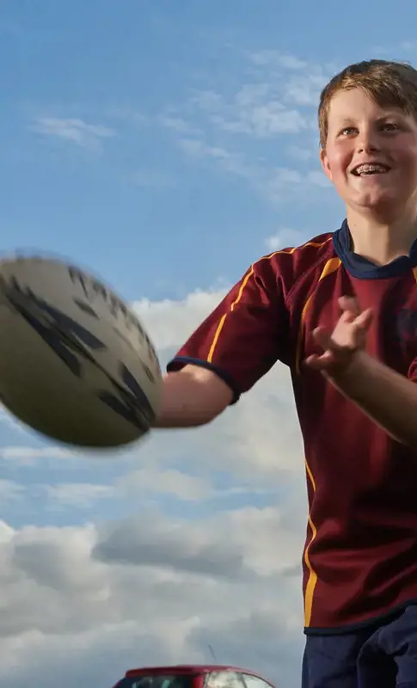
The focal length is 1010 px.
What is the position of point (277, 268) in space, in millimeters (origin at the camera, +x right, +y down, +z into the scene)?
(294, -322, 4324)

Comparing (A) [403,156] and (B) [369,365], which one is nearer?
(B) [369,365]

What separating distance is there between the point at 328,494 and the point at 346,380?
0.71 meters

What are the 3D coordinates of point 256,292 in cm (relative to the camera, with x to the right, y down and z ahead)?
(20, -22, 426)

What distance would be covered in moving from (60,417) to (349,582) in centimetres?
126

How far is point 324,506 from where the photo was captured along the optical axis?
155 inches

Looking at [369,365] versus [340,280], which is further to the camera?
[340,280]

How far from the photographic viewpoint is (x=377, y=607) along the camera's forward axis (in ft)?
12.2

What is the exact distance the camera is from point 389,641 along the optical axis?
3617 millimetres

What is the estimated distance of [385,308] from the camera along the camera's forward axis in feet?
13.1

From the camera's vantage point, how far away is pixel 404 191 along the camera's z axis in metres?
4.10

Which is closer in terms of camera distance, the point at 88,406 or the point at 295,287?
the point at 88,406

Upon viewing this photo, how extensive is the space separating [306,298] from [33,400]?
1266 millimetres

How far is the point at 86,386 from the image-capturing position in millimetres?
3520

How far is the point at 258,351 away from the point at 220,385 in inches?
9.1

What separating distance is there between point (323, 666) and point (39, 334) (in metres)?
1.63

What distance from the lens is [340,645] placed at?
12.4 feet

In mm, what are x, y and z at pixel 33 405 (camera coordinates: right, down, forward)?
(-615, 217, 3564)

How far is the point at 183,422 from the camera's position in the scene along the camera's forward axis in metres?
3.92

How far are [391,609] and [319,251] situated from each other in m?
1.55

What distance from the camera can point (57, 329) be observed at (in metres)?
3.54
